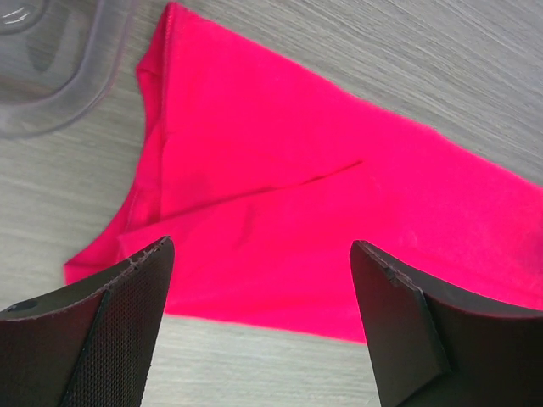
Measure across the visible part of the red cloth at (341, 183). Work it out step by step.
Real span ~ 19.8 cm
Edges: (288, 329), (371, 104)
Apparent span = sqrt((371 - 288)**2 + (329 - 104)**2) = 240 px
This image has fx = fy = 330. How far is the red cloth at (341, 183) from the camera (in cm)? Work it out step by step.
Depth = focal length * real span / apparent span = 330 * 19.8 / 240 = 27.2 cm
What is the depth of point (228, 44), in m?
0.231
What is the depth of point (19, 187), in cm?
20.1
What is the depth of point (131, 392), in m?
0.102
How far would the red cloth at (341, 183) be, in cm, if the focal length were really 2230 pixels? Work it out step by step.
Depth = focal length * real span / apparent span = 2230 * 19.8 / 240 = 184.0 cm
